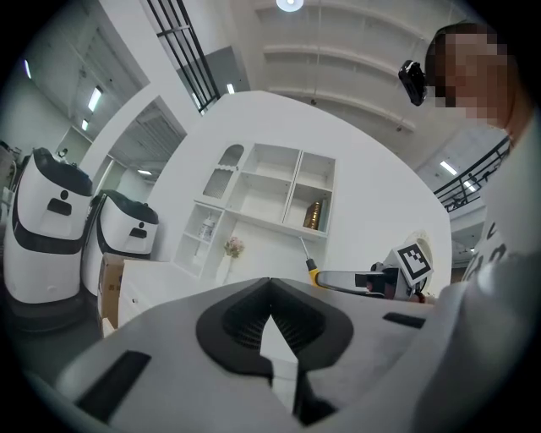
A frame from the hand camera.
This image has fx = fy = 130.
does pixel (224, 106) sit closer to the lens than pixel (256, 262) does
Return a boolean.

false

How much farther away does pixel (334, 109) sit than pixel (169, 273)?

roughly 3.11 m

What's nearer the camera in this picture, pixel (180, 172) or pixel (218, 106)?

pixel (180, 172)

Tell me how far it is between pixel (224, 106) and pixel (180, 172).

roughly 1.52 m

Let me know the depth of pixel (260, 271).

roughly 0.94 m

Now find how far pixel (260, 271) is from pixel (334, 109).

roughly 5.88 m

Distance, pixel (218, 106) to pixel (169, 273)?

roughly 2.76 m

